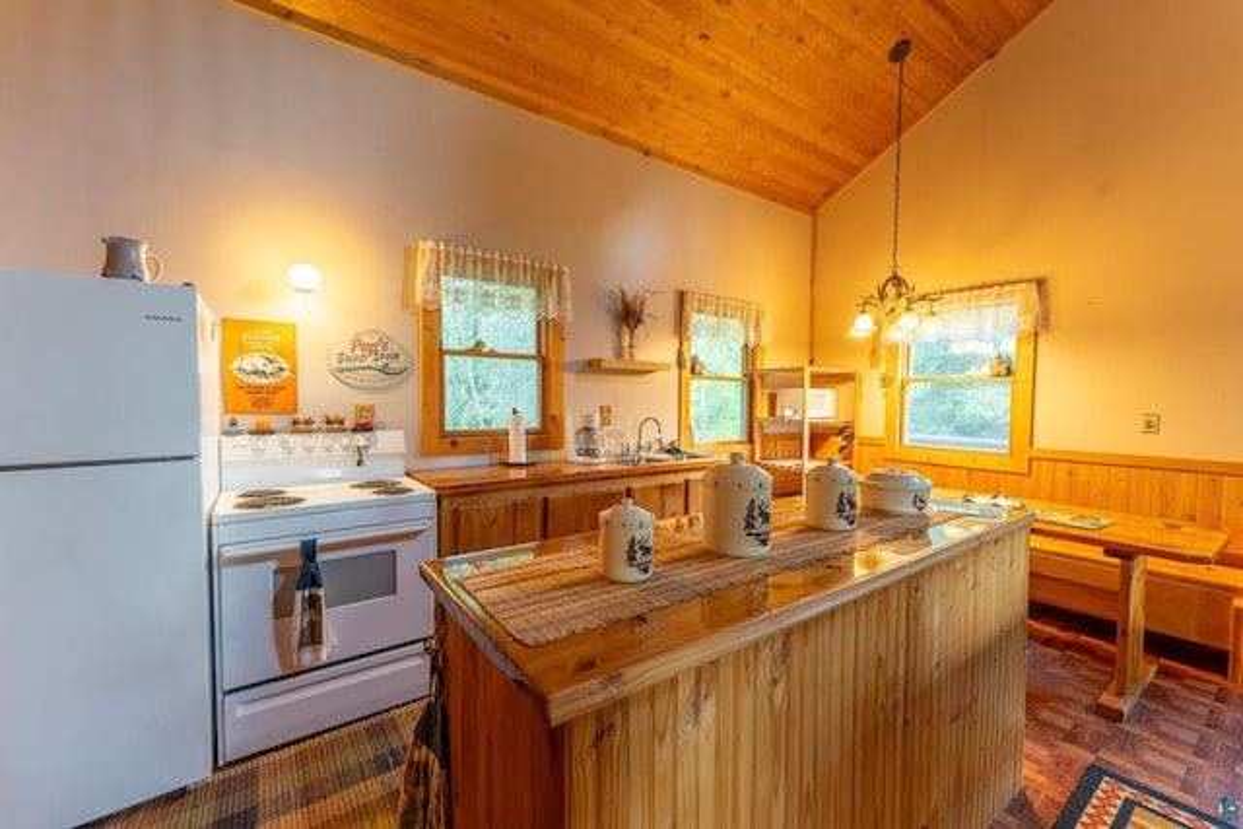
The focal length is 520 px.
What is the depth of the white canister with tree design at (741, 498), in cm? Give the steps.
Edges: (737, 451), (737, 558)
True size ~ 23.6 cm
Size in pixels = 558 - 451 = 107 px
Depth = focal length * true size / size in pixels = 520 * 23.6 / 107 = 114.7 cm
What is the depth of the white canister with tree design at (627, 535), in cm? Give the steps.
Edges: (628, 487), (628, 584)
True size ~ 18.8 cm
Size in pixels = 584 - 487 = 97 px
Depth = focal length * true size / size in pixels = 520 * 18.8 / 97 = 100.8 cm
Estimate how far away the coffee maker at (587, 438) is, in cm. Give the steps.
Edges: (584, 413), (584, 463)
True size ~ 32.4 cm
Size in pixels = 463 - 413 = 50 px
Depth = focal length * true size / size in pixels = 520 * 32.4 / 50 = 337.0 cm
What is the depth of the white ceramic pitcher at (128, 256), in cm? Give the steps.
Edges: (102, 266), (163, 266)
True size ~ 19.7 cm
Size in pixels = 163 - 102 = 61 px
Depth = focal length * true size / size in pixels = 520 * 19.7 / 61 = 167.9 cm
